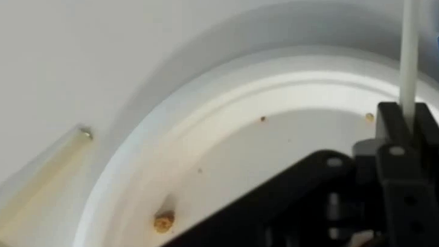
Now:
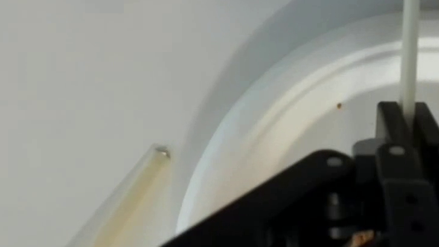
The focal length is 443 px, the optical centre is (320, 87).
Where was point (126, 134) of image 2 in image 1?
[54, 110]
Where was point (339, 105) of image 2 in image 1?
[262, 118]
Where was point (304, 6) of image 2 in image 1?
[249, 22]
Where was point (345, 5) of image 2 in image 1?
[286, 28]
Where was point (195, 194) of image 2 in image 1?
[109, 178]
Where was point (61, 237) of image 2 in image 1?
out of view
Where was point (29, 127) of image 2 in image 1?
out of view
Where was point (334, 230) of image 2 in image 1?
on the gripper
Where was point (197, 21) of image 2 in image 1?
[145, 16]
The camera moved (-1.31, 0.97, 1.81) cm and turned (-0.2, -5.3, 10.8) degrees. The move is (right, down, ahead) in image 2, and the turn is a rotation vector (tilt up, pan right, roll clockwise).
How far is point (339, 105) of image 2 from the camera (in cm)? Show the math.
In image 1: (262, 118)
Lens distortion: small
Corrected for the turn = (262, 118) rotated by (0.2, 5.3, -10.8) degrees = (310, 123)
Parallax in x = 310 - 339 = -29 px
Pixels from centre = 310 - 320 = -10 px
Depth = (focal length · move right - pixels from centre · move ahead) / parallax = (443 · (-1.31) - (-10) · 1.81) / (-29) = (-580.33 - (-18.1)) / (-29) = -562.23 / (-29) = 19.4 cm
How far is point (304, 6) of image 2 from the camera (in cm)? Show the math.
In image 1: (249, 22)
Lens distortion: small
Corrected for the turn = (249, 22) rotated by (0.2, 5.3, -10.8) degrees = (279, 32)
Parallax in y = 32 - 6 = 26 px
Pixels from centre = 32 - 87 = -55 px
Depth = (focal length · move down - pixels from centre · move ahead) / parallax = (443 · 0.97 - (-55) · 1.81) / 26 = (429.71 - (-99.55)) / 26 = 529.26 / 26 = 20.4 cm
